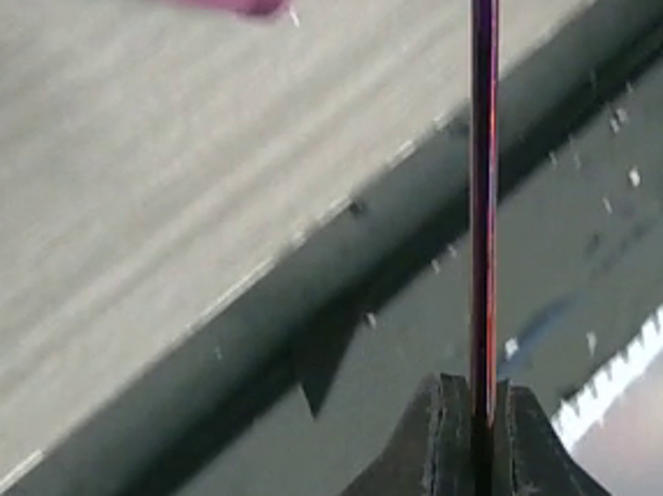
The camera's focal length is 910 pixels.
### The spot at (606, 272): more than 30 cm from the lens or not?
Yes

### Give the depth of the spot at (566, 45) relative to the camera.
33.1 cm

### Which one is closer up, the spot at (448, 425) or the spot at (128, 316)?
The spot at (448, 425)

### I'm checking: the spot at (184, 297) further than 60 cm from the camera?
No

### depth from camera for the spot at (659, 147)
36.2 cm

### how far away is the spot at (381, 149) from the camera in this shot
29.2 cm

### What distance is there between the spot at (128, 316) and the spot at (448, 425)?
16.7 cm

